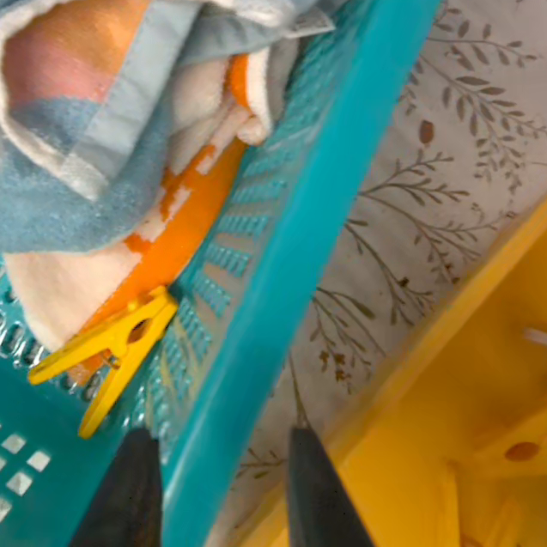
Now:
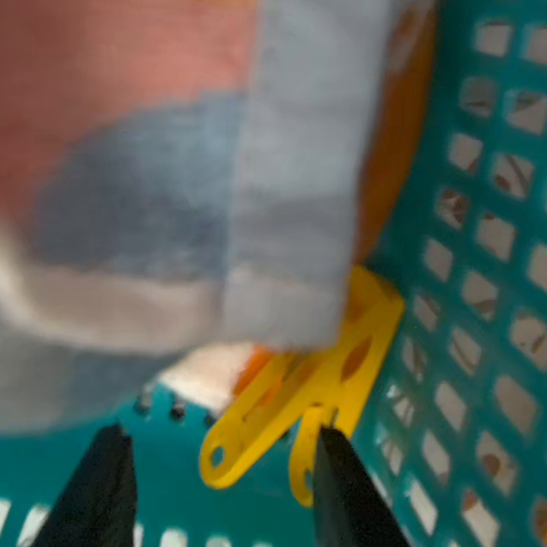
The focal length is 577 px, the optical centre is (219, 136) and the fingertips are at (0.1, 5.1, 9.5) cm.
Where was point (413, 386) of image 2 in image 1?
[171, 353]
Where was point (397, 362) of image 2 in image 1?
[165, 342]
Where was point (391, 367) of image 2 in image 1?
[160, 344]
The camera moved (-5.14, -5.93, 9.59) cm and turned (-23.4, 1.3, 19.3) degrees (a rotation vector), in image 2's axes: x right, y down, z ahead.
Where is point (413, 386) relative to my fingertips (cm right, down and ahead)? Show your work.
Match in image 1: (171, 353)
Lens distortion: small
Corrected for the turn = (171, 353) rotated by (23.4, -1.3, -19.3) degrees = (193, 118)
Shift in y = 118 − 386 = -268 px
Pixels from centre = 118 − 136 = -18 px
Depth = (focal length × move down − pixels from centre × move ahead) / shift = (577 × (-5.93) − (-18) × 9.59) / (-268) = (-3421.61 − (-172.62)) / (-268) = -3248.99 / (-268) = 12.1 cm
Right of the camera ≈ 4.1 cm
Down from the camera ≈ 4.9 cm
From the fingertips = (right, down, depth) − fingertips = (4.1, 4.9, 12.1) − (0.1, 5.1, 9.5) = (4.0, -0.2, 2.6) cm
Between the fingers? no
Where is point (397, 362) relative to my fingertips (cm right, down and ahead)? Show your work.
Match in image 1: (165, 342)
Lens distortion: small
Corrected for the turn = (165, 342) rotated by (23.4, -1.3, -19.3) degrees = (184, 110)
Shift in y = 110 − 362 = -252 px
Pixels from centre = 110 − 136 = -26 px
Depth = (focal length × move down − pixels from centre × move ahead) / shift = (577 × (-5.93) − (-26) × 9.59) / (-252) = (-3421.61 − (-249.34)) / (-252) = -3172.27 / (-252) = 12.6 cm
Right of the camera ≈ 3.9 cm
Down from the camera ≈ 4.6 cm
From the fingertips = (right, down, depth) − fingertips = (3.9, 4.6, 12.6) − (0.1, 5.1, 9.5) = (3.8, -0.5, 3.1) cm
Between the fingers? no
